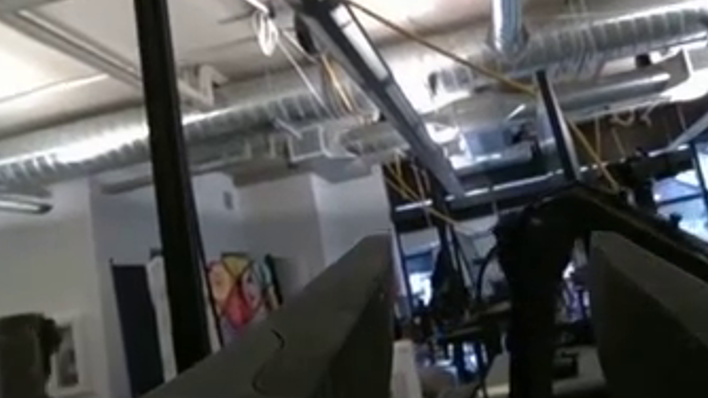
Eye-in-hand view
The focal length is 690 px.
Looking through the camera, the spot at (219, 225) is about 598.6 centimeters away.
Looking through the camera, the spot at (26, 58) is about 406.1 centimeters away.
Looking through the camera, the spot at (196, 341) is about 85.2 centimeters away.
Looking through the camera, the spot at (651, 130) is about 549.5 centimeters away.
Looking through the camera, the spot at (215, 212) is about 603.6 centimeters away.
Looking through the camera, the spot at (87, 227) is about 535.1 centimeters away.
